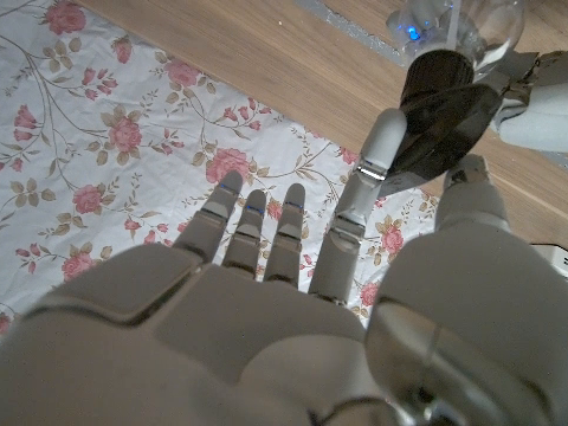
Between the spot at pixel <246, 21> and the spot at pixel <31, 160>, the greater distance from the camera belongs to the spot at pixel <31, 160>.
In this image, the depth of the spot at pixel <354, 141> is roughly 20.8 in.
The z-distance from the camera to the spot at pixel <43, 279> is 19.2 in.
The spot at pixel <20, 46> lies at roughly 19.6 in from the camera.
The distance from the camera to the spot at pixel <337, 126> is 19.7 in.
